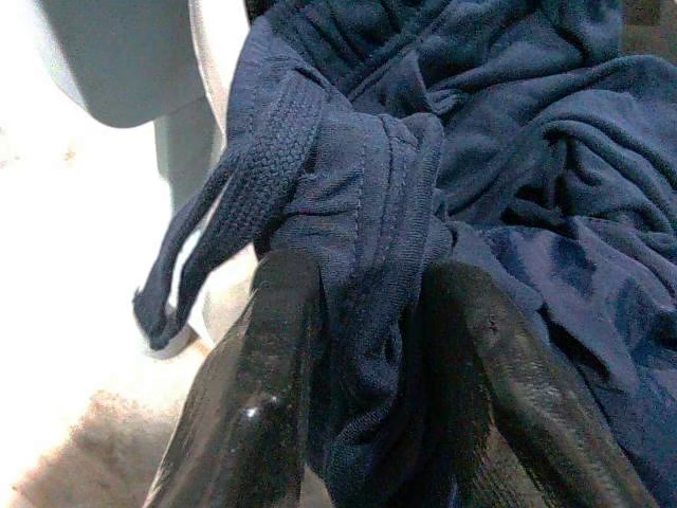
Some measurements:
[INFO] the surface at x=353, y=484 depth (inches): 3.7
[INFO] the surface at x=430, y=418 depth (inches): 3.6
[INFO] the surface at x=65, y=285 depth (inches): 23.2
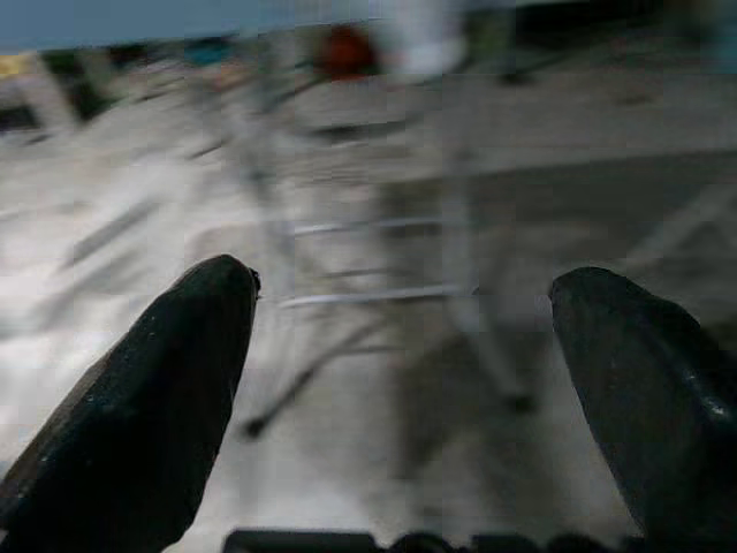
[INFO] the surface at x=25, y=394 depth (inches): 38.1
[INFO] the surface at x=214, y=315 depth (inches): 3.0
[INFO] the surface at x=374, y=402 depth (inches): 34.5
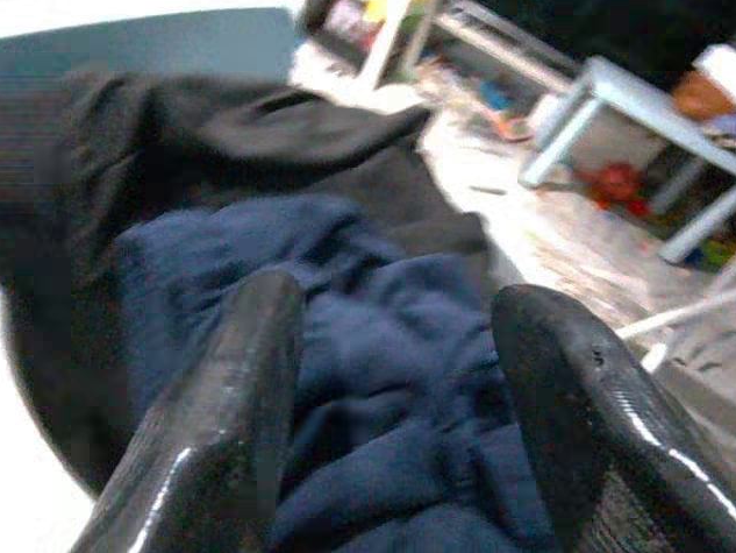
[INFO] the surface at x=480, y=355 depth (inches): 7.2
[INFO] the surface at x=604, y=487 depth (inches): 2.4
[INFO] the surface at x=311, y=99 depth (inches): 11.4
